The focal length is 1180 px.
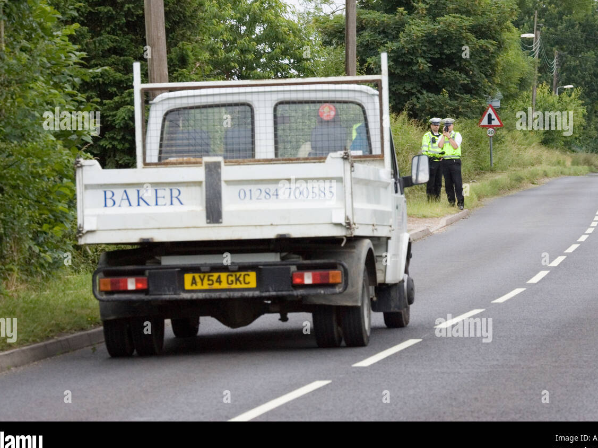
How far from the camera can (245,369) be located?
30.9 feet

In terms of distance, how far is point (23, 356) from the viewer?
10237 mm

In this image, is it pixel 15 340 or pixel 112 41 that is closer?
pixel 15 340

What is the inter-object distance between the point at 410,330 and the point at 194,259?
9.57 ft

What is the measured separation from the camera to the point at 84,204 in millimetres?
9676

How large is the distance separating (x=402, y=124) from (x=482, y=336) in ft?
78.3

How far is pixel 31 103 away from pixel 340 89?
12.4ft

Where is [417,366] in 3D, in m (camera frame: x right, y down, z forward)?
(0.95, 1.13, 9.36)

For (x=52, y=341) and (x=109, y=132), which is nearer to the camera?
(x=52, y=341)

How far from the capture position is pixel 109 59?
94.0ft

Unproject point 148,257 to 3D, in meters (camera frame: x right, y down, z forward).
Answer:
(-1.31, 0.30, 10.27)

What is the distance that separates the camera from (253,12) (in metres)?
49.9

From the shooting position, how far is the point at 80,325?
1177 cm

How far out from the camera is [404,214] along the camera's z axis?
40.4ft

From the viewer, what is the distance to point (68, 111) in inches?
565

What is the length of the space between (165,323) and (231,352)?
9.98ft

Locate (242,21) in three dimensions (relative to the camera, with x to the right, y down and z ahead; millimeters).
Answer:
(-2434, -8770, 50861)

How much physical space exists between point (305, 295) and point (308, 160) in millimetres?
1505

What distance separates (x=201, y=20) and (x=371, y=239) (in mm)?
19847
